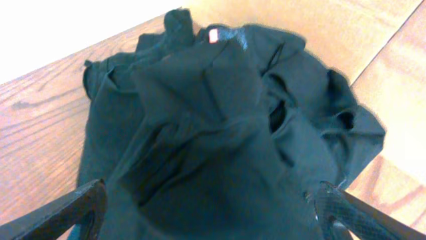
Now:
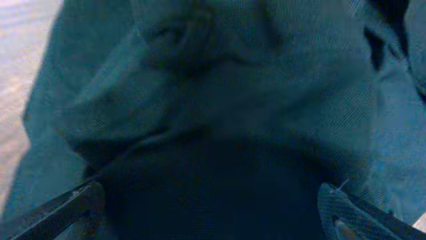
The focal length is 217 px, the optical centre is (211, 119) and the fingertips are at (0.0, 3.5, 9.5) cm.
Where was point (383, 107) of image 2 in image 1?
[293, 136]
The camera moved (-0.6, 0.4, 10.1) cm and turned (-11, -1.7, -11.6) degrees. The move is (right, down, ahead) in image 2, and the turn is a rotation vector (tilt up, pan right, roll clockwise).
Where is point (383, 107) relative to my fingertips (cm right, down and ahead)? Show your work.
Same point in image 1: (293, 136)
Lens distortion: small
With the camera's turn undone = (293, 136) rotated by (11, 1.7, 11.6) degrees = (299, 111)
Shift in x = 299 - 383 = -84 px
Pixels from centre = 299 - 211 = 88 px
Depth = (focal length × move right - pixels from centre × move ahead) / shift = (217 × (-0.6) - 88 × 10.1) / (-84) = (-130.2 - 888.8) / (-84) = -1019 / (-84) = 12.1 cm
Right of the camera = (x - centre x) × depth / focal length = (383 - 211) × 12.1 / 217 = 9.6 cm
Down from the camera = (y - centre y) × depth / focal length = (107 - 119) × 12.1 / 217 = -0.7 cm
From the fingertips = (right, down, depth) - fingertips = (9.6, -0.7, 12.1) - (0.0, 3.5, 9.5) = (9.6, -4.2, 2.6) cm
Would the fingertips close on that exact spot? no
